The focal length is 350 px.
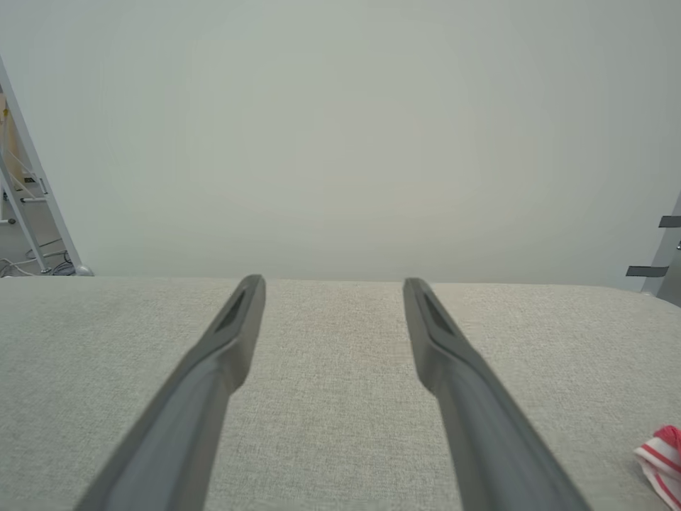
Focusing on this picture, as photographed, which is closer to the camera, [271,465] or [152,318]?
[271,465]

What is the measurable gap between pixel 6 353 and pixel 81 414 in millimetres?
158

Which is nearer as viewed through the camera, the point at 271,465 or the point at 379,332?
the point at 271,465

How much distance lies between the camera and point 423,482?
220mm

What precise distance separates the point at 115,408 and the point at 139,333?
103 millimetres

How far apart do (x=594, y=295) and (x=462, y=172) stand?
0.853 ft

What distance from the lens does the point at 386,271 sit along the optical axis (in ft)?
2.24

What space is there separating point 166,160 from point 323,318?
0.48m

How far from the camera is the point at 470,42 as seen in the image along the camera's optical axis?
494 millimetres

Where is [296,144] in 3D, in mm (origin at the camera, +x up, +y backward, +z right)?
(191, -593, -76)

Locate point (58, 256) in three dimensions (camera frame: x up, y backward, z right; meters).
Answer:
(-0.005, -1.453, -1.254)

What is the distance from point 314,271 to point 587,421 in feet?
1.69

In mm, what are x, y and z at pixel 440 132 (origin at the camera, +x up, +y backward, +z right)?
(195, -555, 158)

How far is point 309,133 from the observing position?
1.910 ft

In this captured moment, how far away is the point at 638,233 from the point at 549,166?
0.651 feet

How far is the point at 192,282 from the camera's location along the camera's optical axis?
0.48 m

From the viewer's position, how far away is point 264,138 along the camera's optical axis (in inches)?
23.45

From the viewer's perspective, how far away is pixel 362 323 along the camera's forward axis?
367 millimetres

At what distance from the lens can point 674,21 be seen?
451 millimetres

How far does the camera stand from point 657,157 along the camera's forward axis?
531mm

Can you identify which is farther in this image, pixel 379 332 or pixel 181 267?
pixel 181 267

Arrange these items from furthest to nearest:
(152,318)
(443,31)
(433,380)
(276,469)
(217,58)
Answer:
(217,58)
(443,31)
(152,318)
(276,469)
(433,380)

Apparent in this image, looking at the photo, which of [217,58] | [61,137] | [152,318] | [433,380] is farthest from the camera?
[61,137]
